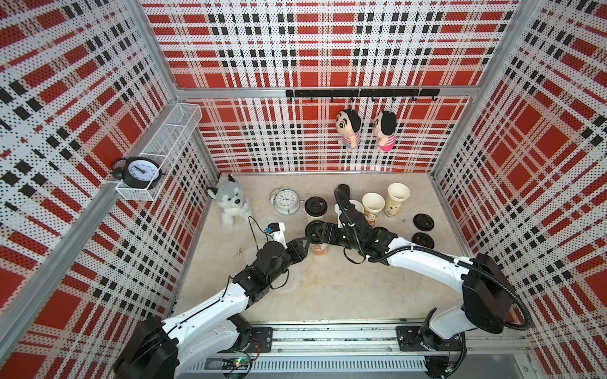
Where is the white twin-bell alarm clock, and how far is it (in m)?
(285, 201), 1.070 m
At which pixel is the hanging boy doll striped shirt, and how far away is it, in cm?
(349, 123), 92.5 cm
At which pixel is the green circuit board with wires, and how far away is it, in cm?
(233, 367), 72.5 cm
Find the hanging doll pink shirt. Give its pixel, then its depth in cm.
(384, 127), 95.9 cm
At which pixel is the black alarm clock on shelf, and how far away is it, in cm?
(144, 173), 65.2 cm
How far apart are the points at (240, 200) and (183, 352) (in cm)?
56.1
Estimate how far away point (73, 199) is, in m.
0.54
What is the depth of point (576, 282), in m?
0.60
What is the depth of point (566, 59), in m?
0.62
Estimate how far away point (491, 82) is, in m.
0.87
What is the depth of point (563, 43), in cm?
62.7
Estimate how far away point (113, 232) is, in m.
0.64
